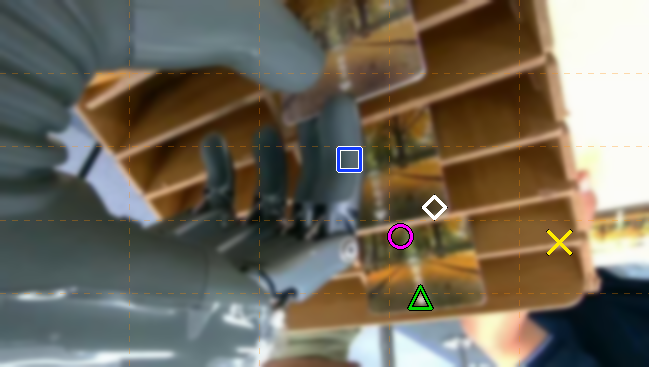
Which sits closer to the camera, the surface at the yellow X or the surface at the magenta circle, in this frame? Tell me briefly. The surface at the yellow X is the nearer one.
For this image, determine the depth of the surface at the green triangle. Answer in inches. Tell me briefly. The surface at the green triangle sits about 6.8 inches away.
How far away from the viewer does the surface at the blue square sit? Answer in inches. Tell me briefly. I'd say 5.2 inches.
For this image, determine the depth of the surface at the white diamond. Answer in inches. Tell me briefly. Approximately 5.7 inches.
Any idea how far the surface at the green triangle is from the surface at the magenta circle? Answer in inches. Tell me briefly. Estimated: 1.2 inches.
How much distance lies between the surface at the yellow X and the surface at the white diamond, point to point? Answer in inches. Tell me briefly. It's about 2.3 inches.
